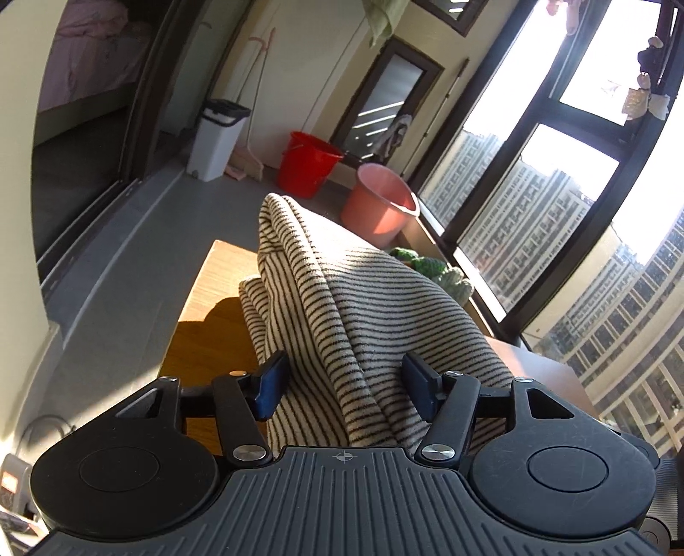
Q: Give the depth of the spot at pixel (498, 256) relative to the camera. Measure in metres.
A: 1.43
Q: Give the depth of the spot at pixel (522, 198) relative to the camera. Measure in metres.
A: 1.36
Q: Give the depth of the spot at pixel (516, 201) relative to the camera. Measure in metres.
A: 1.39
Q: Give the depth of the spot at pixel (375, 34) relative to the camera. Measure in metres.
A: 1.28
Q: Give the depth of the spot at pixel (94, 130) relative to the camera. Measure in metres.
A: 1.23
